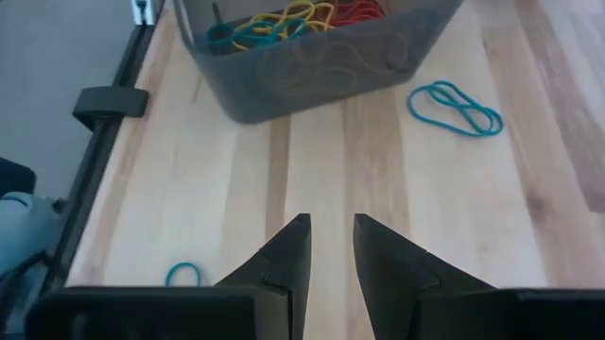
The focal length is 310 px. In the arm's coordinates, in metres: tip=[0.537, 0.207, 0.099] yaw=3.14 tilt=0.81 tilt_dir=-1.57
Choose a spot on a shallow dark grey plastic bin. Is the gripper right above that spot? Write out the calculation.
Shallow dark grey plastic bin: pixel (271, 80)
Where the gripper would land: (319, 269)
Offset right in the image ≈ -0.032 m
Offset up in the image ≈ 0.119 m
Image right, in the arm's axes = (cos(yaw), sin(yaw)) = (cos(3.14), sin(3.14)) = (-1.000, 0.002)
Image up, in the arm's axes = (-sin(yaw), cos(yaw)) = (-0.002, -1.000)
Move = offset right · image right + offset up · image up = -0.032 · (-1.000, 0.002) + 0.119 · (-0.002, -1.000) = (0.032, -0.119) m
Target = tip + move = (0.537, 0.207) + (0.032, -0.119) = (0.569, 0.088) m
Distance to move = √(0.032² + (-0.119)²) = 0.123 m
Lined up (within 0.02 m)? 0.123 ≥ 0.02, so no
